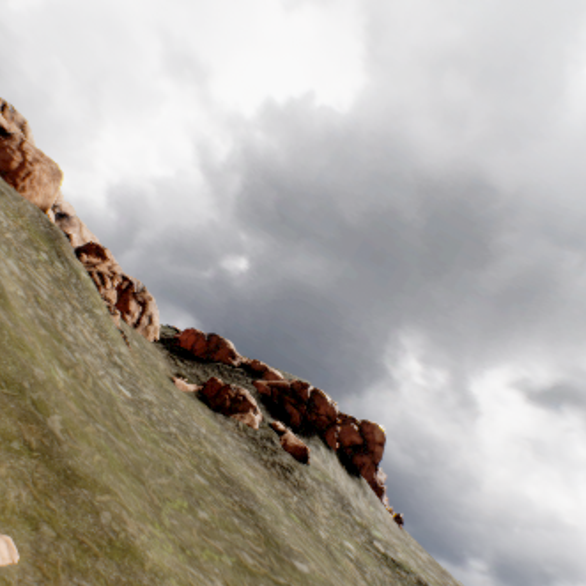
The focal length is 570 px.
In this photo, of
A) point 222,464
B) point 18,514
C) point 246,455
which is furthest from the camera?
point 246,455

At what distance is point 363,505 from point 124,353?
3182 centimetres

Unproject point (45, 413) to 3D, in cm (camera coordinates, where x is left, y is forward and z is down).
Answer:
(951, 2087, 465)

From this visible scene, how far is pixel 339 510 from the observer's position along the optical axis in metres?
47.1

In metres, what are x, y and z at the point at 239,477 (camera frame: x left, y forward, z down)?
(3.63, 36.88, 12.35)

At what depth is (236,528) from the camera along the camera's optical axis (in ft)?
90.2

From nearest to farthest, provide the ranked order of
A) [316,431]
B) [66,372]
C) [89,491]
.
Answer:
[89,491] < [66,372] < [316,431]

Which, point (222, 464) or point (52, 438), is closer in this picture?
point (52, 438)

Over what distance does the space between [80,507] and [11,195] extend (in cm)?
3810

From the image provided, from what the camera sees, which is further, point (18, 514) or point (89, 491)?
point (89, 491)

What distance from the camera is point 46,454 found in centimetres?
1867

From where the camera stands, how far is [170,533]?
21.6 meters

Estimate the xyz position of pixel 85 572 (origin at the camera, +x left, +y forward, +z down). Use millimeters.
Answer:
(5779, 14984, 7800)

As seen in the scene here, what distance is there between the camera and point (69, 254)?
158 feet

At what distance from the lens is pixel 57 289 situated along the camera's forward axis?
38.2 meters

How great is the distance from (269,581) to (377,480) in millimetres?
48476

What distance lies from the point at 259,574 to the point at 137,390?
16988 mm

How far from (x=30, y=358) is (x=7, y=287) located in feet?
20.5

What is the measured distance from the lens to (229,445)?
43.8 metres

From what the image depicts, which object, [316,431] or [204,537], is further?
[316,431]

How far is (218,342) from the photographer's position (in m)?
66.3

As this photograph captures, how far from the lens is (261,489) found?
38297mm

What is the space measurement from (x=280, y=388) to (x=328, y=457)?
887cm
